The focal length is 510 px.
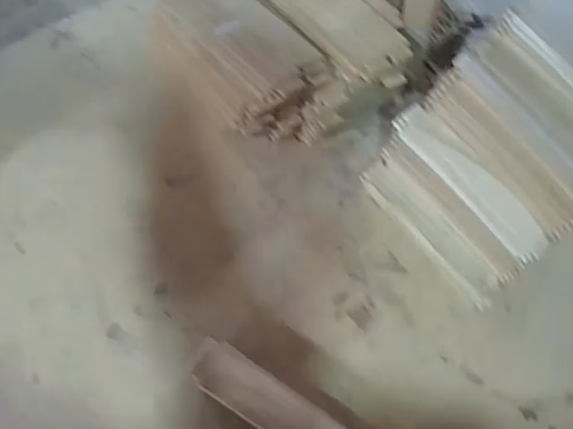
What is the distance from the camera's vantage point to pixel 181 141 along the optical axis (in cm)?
67.1

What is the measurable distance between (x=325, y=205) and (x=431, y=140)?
163 mm

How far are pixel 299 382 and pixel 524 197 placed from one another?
14.19 inches

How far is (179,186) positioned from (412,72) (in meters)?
0.397

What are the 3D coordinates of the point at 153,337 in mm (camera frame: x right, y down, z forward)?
(-148, 136, 543)

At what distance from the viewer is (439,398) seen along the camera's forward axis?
573mm

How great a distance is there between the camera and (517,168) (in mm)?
588

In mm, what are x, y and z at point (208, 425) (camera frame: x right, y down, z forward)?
(-82, 228, 512)

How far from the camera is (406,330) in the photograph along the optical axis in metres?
0.616

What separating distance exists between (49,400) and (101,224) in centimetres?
22.4

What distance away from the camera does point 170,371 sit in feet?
1.731

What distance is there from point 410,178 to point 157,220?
0.341m

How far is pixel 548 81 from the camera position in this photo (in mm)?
593

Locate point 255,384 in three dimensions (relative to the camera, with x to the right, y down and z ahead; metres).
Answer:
(-0.029, 0.164, 0.474)

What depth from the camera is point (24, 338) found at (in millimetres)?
507

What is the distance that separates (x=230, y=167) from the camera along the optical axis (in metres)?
0.663

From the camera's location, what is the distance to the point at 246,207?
64.0 centimetres
